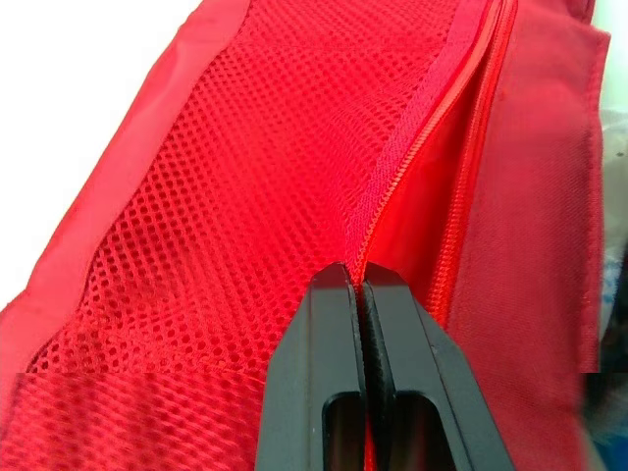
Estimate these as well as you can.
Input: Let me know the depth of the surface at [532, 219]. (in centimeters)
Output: 12.3 cm
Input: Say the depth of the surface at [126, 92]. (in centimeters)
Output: 19.0 cm
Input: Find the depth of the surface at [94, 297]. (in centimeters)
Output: 11.5 cm
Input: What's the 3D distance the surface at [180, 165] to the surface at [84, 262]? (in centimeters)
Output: 4.5 cm
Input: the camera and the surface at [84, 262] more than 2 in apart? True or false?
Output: True
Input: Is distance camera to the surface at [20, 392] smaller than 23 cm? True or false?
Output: True
